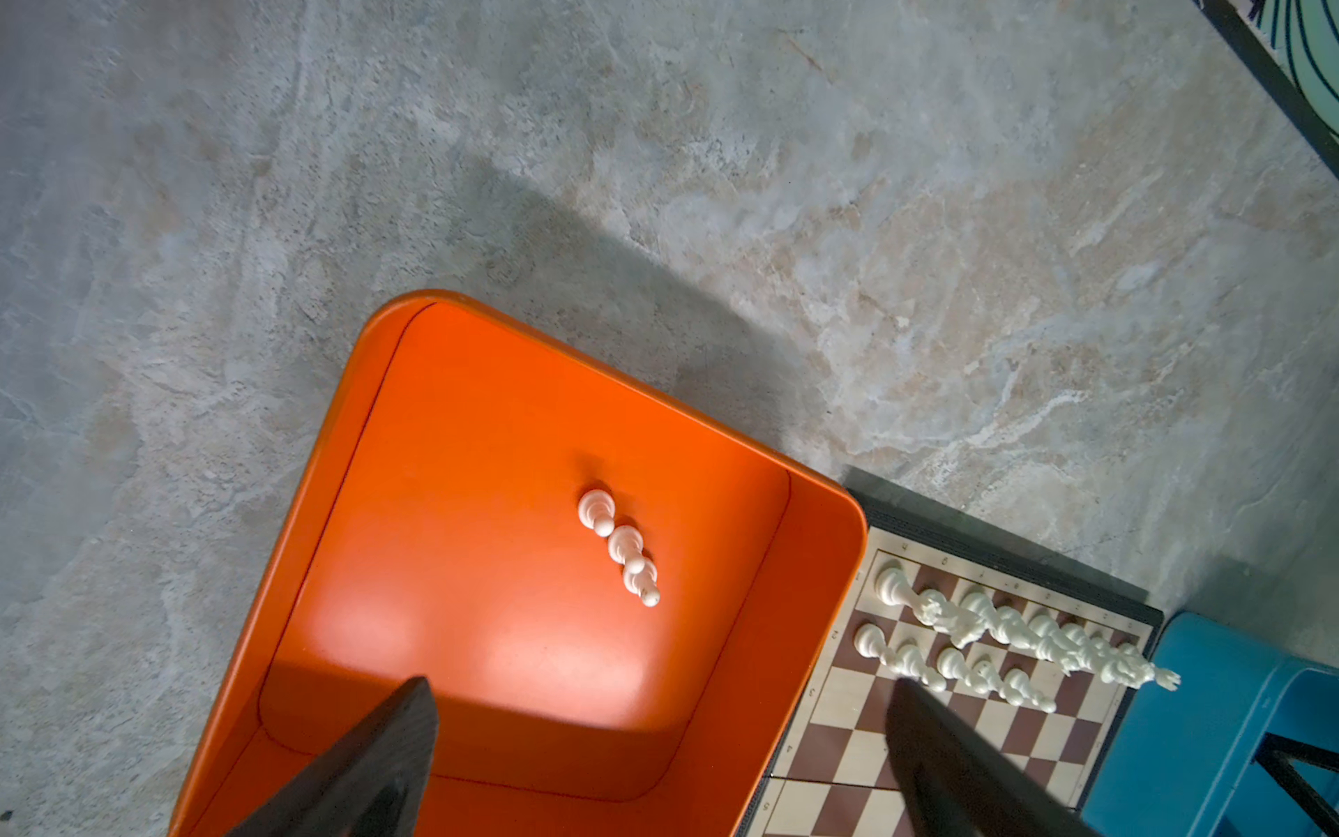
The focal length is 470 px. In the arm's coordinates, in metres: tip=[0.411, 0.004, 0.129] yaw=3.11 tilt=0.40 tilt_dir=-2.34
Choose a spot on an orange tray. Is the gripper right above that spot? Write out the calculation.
Orange tray: at (616, 707)
Spot straight below the gripper: (585, 515)
Gap right in the picture: about 0.014 m
Gap up in the picture: about -0.096 m
Picture right, in the arm's axes = (cos(yaw), sin(yaw)) = (cos(3.11), sin(3.11)) = (-1.000, 0.032)
Picture up, in the arm's axes = (-sin(yaw), cos(yaw)) = (-0.032, -1.000)
Move = gap right * picture right + gap up * picture up = 0.014 * (-1.000, 0.032) + (-0.096) * (-0.032, -1.000) = (-0.011, 0.096) m
Goal = tip + move = (0.411, 0.004) + (-0.011, 0.096) = (0.400, 0.100) m
Distance to move = sqrt((-0.011)^2 + 0.096^2) = 0.097 m
Lined up (within 0.02 m)? 0.097 >= 0.02, so no
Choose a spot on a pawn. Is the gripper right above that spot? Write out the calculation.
Pawn: at (597, 503)
Spot straight below the gripper: (585, 515)
Gap right in the picture: about 0.006 m
Gap up in the picture: about 0.003 m
Picture right, in the arm's axes = (cos(yaw), sin(yaw)) = (cos(3.11), sin(3.11)) = (-1.000, 0.032)
Picture up, in the arm's axes = (-sin(yaw), cos(yaw)) = (-0.032, -1.000)
Move = gap right * picture right + gap up * picture up = 0.006 * (-1.000, 0.032) + 0.003 * (-0.032, -1.000) = (-0.006, -0.003) m
Goal = tip + move = (0.411, 0.004) + (-0.006, -0.003) = (0.405, 0.001) m
Distance to move = sqrt((-0.006)^2 + (-0.003)^2) = 0.007 m
Lined up (within 0.02 m)? 0.007 < 0.02, so yes
